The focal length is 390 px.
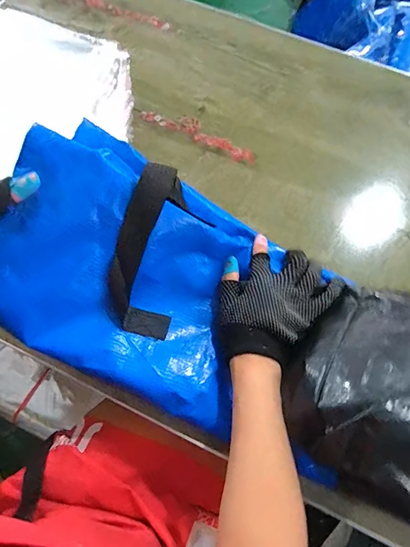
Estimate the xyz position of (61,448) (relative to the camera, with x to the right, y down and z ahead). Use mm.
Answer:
(-185, 227, 465)

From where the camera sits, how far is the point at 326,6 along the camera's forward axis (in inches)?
45.64

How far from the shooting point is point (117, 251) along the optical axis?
0.409 metres

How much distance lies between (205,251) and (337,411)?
0.224m

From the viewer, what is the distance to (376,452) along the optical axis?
0.315 meters

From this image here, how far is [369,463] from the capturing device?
318mm

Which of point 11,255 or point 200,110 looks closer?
point 11,255

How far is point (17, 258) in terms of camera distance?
0.388 m

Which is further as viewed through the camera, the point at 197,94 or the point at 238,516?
the point at 197,94

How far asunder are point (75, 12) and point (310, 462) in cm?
74.5

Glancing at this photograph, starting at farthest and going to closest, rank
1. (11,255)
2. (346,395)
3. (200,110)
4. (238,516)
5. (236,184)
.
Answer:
(200,110), (236,184), (11,255), (346,395), (238,516)

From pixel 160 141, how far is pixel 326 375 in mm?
393

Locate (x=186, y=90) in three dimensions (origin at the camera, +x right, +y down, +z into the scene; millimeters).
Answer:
(-27, -250, 614)

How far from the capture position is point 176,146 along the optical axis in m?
0.576

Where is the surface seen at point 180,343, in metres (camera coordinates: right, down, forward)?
(-0.028, 0.084, 0.432)

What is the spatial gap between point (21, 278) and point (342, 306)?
0.336 meters

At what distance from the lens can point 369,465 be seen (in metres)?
0.318

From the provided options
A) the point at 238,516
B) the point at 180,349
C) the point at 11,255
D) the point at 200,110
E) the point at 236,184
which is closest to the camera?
the point at 238,516

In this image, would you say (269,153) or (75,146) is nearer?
(75,146)

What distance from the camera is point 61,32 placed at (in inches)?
25.41

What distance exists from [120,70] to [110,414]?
0.475 metres

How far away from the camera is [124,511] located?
1.375 ft

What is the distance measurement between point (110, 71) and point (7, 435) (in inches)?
29.01
